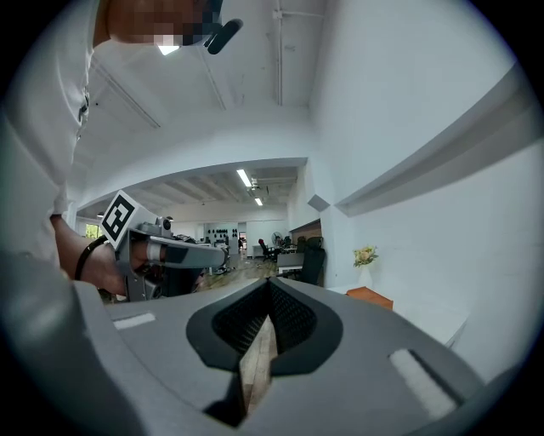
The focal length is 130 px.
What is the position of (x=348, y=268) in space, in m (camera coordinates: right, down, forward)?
(0.830, 0.560, 1.177)

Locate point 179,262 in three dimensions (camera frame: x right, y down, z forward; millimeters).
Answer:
(-110, 57, 132)

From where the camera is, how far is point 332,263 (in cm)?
129.2

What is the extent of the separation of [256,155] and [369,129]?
4.300 feet

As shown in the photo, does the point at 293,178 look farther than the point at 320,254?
Yes

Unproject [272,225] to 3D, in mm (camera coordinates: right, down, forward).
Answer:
(110, 393, 5327)

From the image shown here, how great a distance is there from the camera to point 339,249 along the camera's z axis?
1230 millimetres

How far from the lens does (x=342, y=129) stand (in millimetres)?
870

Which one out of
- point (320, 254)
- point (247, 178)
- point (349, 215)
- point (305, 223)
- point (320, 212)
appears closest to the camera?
point (349, 215)

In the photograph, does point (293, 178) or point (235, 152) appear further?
point (293, 178)

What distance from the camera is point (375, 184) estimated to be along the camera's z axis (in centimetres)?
72.2

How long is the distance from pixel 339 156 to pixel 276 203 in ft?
14.203

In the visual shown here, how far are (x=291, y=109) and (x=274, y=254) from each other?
4809 millimetres

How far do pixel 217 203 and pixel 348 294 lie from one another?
564.4 centimetres

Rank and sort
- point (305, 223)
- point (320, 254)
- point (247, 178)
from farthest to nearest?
point (247, 178)
point (305, 223)
point (320, 254)

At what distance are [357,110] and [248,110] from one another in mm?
1764

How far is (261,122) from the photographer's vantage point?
1.664 meters

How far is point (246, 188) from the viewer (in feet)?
14.109

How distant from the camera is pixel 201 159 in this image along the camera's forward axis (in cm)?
164.8

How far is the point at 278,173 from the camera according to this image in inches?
144.01

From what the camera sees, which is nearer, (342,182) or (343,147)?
(343,147)

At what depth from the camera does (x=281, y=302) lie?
3.29 inches

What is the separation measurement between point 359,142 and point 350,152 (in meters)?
0.148
